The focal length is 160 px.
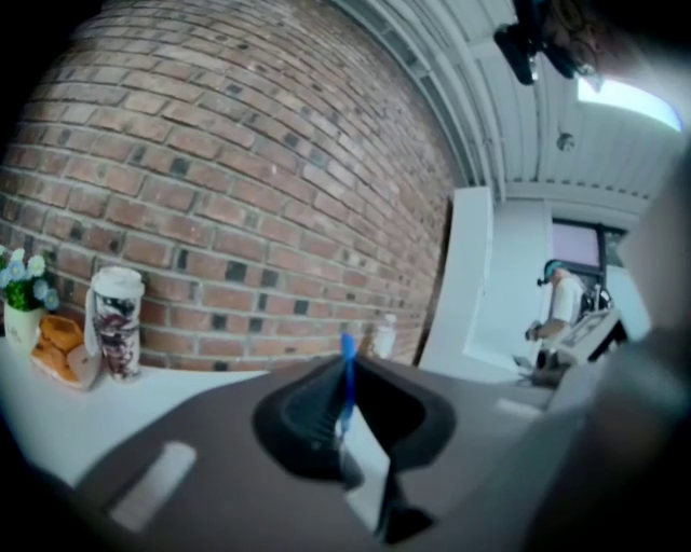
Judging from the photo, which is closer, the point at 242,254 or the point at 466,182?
the point at 242,254

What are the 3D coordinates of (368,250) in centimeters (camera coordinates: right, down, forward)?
(7.8, -9.1, 56.3)

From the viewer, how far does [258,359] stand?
1.173ft

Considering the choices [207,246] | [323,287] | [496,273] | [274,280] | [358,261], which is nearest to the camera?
[207,246]

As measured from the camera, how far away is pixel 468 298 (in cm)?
86.1

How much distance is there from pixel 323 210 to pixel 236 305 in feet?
1.051

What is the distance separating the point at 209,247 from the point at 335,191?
1.143 ft

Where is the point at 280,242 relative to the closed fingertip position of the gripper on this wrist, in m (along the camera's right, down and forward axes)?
(-0.163, -0.135, 0.252)

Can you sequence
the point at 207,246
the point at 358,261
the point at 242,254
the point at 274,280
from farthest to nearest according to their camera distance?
1. the point at 358,261
2. the point at 274,280
3. the point at 242,254
4. the point at 207,246

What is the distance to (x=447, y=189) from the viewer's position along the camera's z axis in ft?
3.494

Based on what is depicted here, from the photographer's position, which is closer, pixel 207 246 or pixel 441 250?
pixel 207 246

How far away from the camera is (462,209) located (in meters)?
0.963

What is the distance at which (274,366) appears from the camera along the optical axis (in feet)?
1.272

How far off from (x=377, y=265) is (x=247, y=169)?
0.501m

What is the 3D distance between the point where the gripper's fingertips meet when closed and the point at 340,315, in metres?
0.418

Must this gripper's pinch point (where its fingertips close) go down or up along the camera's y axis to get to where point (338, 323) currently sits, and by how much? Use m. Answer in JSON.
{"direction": "down", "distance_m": 0.102}

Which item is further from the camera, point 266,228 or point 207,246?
point 266,228

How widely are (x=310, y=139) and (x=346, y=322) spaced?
56.8 centimetres

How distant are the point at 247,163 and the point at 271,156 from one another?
0.059 m

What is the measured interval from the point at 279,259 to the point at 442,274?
3.910 ft

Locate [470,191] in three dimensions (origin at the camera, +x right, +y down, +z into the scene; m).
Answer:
(0.896, -0.620, 0.933)

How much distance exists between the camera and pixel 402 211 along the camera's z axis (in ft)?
2.206

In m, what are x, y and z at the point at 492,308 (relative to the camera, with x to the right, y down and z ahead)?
(1.584, 0.351, 1.396)

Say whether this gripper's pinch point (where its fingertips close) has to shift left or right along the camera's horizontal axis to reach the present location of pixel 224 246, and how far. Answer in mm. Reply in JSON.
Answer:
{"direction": "left", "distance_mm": 257}

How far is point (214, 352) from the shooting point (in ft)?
0.941

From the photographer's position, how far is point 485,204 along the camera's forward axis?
0.849m

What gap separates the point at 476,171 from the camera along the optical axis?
131.1 centimetres
